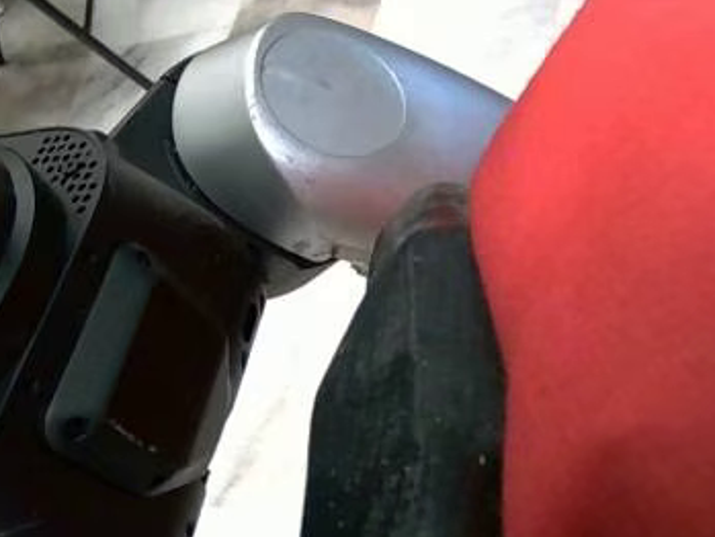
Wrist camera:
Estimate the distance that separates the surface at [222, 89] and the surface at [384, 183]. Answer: Roughly 2.4 in
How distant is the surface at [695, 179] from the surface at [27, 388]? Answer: Roughly 4.9 in
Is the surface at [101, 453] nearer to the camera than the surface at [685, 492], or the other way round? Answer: The surface at [685, 492]
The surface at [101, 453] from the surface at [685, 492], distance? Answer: Roughly 5.0 in
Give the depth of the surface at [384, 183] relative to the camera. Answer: Roughly 10.7 in
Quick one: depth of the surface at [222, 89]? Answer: Roughly 10.7 in
